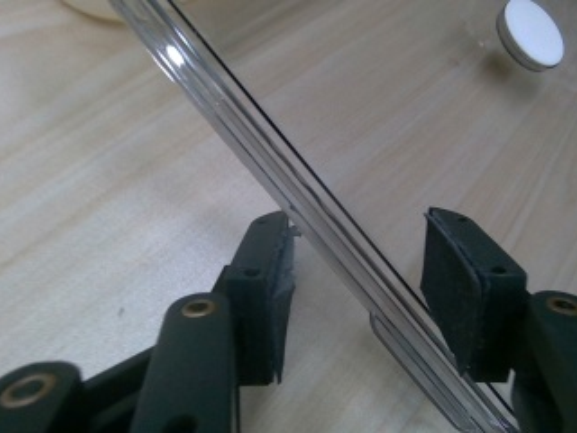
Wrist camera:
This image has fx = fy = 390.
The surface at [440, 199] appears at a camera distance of 148 mm.
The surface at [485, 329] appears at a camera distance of 69 mm.
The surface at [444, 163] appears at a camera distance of 156 mm.
